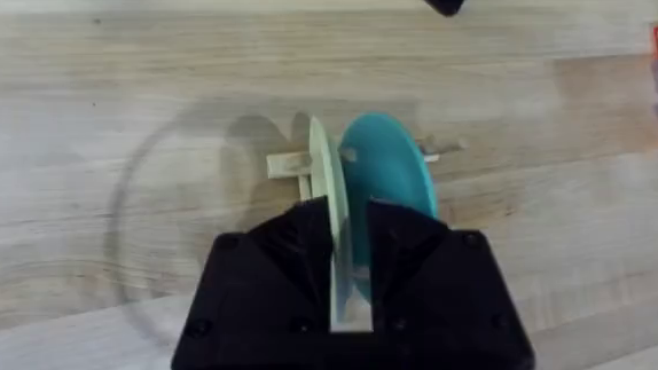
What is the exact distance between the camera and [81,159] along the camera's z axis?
264 millimetres

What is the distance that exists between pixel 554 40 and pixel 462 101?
0.111 meters

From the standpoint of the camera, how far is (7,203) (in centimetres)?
25.4

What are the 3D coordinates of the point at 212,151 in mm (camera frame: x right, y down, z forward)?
(-78, -22, 284)

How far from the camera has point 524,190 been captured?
348 mm

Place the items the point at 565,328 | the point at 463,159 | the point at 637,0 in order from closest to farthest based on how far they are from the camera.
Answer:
the point at 463,159 → the point at 565,328 → the point at 637,0

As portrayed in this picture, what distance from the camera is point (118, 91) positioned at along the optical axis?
0.270 metres

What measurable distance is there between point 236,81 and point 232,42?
2.7 cm

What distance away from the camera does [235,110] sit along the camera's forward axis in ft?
0.945

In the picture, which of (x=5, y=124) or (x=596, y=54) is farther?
(x=596, y=54)

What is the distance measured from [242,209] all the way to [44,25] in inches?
6.41

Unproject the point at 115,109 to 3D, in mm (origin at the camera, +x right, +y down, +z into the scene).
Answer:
(-134, -48, 269)

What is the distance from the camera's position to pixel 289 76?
29.7 centimetres

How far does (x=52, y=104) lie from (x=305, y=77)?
0.159 m

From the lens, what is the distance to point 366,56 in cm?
31.3

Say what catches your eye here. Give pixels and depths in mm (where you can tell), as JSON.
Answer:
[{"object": "darker teal plate", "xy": [390, 178], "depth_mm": 226}, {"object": "pale cream plate", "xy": [329, 191]}]

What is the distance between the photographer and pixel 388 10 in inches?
12.49

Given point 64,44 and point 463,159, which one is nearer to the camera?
point 64,44
